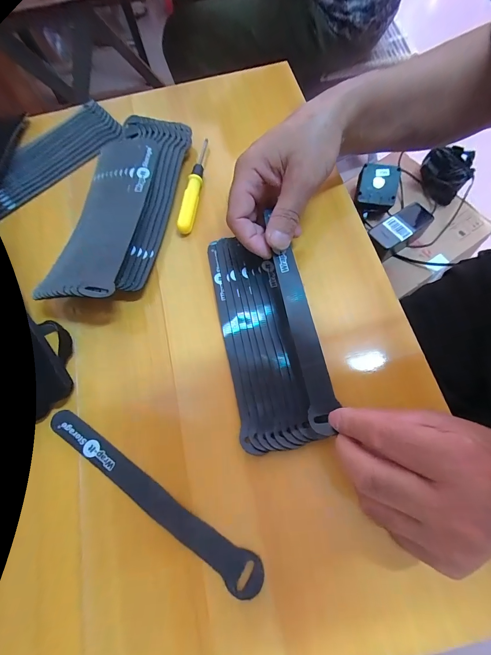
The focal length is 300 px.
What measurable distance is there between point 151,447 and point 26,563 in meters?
0.13

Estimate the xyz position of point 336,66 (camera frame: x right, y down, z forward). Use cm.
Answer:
(19.0, -54.6, 62.3)

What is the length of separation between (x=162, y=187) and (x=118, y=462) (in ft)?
0.89

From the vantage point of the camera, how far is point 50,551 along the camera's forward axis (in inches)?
9.33

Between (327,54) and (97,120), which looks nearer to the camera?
(97,120)

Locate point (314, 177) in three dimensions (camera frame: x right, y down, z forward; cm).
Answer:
(5.5, -12.0, 23.9)

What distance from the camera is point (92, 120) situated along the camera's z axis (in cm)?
36.2

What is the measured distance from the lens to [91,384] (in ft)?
0.86

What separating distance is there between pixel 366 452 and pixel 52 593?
0.25 metres

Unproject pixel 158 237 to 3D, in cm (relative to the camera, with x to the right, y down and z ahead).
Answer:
(-8.8, -9.2, 30.3)

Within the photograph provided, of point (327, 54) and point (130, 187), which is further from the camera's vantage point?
point (327, 54)

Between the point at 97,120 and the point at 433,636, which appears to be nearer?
the point at 433,636

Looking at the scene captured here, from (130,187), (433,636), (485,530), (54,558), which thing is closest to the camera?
(485,530)

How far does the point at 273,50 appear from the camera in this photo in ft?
1.89

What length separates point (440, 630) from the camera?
19.1 cm

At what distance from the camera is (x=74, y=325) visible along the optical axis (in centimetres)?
28.2

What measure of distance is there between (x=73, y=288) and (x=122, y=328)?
0.05 m

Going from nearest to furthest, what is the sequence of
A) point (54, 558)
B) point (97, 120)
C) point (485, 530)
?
point (485, 530) < point (54, 558) < point (97, 120)

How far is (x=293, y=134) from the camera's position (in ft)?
0.74

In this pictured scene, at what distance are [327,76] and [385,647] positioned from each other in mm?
878

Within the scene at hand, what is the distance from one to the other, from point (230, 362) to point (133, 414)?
9.3cm

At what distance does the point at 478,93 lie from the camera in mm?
282

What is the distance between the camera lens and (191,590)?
7.96 inches
